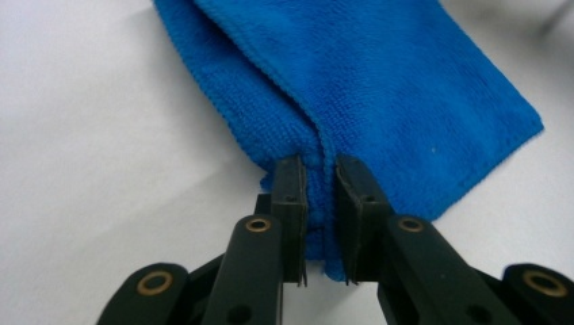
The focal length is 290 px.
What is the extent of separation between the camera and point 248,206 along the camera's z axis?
11.5 centimetres

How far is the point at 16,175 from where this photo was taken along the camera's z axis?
0.102 meters

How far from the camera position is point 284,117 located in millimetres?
102

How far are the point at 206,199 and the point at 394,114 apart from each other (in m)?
0.089

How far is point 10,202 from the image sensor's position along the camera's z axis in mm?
98

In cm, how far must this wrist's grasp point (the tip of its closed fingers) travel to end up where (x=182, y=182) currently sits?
5.1

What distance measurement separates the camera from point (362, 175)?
88 millimetres

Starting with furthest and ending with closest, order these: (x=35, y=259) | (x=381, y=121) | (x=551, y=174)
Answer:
(x=551, y=174) > (x=381, y=121) > (x=35, y=259)

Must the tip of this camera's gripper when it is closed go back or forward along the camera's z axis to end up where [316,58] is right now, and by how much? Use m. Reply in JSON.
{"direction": "forward", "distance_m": 0.020}

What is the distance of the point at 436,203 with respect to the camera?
113 millimetres

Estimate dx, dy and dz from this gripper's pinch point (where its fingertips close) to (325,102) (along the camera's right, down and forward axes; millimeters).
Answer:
(6, -27, 9)

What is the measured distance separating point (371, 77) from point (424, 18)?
66 millimetres

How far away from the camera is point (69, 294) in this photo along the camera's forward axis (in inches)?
3.58

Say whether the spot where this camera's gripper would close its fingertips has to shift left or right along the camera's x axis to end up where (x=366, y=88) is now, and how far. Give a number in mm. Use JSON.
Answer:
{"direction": "right", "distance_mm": 25}

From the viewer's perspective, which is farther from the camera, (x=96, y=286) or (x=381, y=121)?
(x=381, y=121)

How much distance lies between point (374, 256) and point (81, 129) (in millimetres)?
115

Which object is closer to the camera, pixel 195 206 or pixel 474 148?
pixel 195 206

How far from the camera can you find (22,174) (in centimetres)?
10.2

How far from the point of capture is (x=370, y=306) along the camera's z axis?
10.9cm

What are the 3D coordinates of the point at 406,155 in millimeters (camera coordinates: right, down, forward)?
(50, -3, 122)

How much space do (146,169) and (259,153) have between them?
0.047 m

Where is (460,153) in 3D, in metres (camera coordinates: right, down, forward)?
(0.077, -0.004, 0.130)

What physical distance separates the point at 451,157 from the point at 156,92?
0.131 m

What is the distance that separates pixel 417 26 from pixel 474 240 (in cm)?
11.6

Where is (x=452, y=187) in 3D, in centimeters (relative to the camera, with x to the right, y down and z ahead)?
(6.7, 1.0, 11.9)

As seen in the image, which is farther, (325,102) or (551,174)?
(551,174)

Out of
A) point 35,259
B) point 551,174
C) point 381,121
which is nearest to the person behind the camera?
point 35,259
